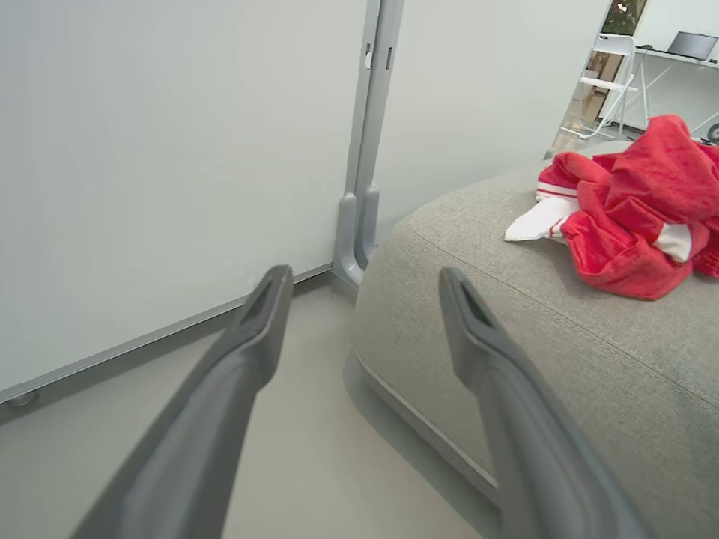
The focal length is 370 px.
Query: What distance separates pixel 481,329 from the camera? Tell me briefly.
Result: The z-distance from the camera to pixel 481,329 is 3.2in.
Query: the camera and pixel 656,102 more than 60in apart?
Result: yes
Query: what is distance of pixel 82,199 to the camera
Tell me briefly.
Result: The depth of pixel 82,199 is 16.2in.
